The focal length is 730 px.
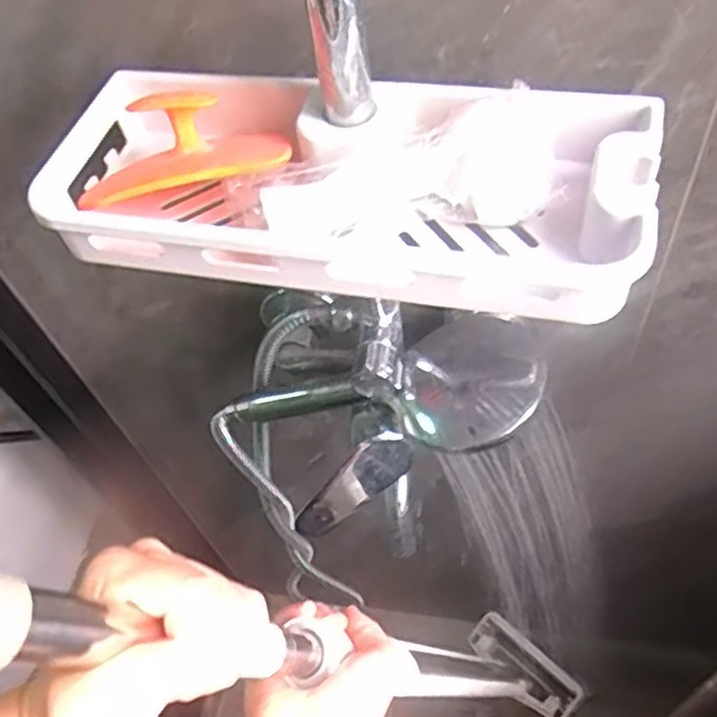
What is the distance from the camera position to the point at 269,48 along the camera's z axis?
0.39 meters

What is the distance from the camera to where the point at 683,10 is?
0.35 meters

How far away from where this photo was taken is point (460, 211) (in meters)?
0.33

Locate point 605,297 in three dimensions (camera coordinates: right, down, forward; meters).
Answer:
(0.102, -0.025, 0.298)

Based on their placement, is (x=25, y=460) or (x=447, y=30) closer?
(x=447, y=30)

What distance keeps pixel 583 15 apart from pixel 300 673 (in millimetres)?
358

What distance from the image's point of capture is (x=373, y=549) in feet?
3.42

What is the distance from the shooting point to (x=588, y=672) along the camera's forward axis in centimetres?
110.5

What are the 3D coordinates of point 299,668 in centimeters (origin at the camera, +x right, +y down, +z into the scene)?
(-3.0, 15.7, 36.7)

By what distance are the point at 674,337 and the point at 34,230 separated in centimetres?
50.0

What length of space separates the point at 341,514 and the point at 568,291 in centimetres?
26.3

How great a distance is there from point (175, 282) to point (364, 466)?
0.800ft

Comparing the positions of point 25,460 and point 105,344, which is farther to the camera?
point 25,460

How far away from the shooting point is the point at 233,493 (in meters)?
0.97

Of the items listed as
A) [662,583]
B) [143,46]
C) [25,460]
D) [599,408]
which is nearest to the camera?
[143,46]

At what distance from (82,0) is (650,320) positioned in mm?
425

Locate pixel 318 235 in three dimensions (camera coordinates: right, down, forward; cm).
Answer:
(-1.8, -5.6, 33.0)

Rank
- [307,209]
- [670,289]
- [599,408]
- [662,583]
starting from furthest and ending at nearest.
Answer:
[662,583] → [599,408] → [670,289] → [307,209]

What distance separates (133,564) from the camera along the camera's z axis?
0.864 ft

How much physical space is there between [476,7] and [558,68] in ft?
0.18

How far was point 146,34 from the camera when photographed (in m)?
0.41

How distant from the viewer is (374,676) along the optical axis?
378 mm

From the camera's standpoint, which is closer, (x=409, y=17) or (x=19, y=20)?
(x=409, y=17)
